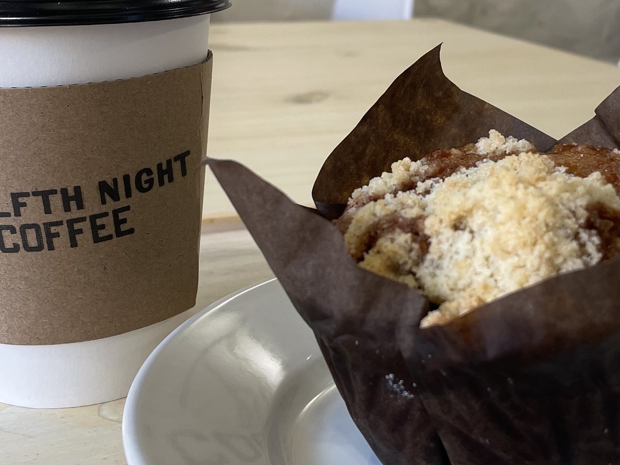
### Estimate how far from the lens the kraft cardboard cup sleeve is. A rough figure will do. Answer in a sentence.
The estimated depth of the kraft cardboard cup sleeve from the camera is 309 mm.

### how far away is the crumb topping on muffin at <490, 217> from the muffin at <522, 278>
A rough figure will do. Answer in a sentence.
In the real scene, the muffin at <522, 278> and the crumb topping on muffin at <490, 217> are separated by 19 mm, point to point.

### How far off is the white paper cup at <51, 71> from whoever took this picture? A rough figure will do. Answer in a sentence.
Judging by eye, the white paper cup at <51, 71> is 300 mm from the camera.

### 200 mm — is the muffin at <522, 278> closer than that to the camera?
No

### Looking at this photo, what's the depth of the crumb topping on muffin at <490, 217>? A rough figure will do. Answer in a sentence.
The crumb topping on muffin at <490, 217> appears at a camera distance of 283 mm.

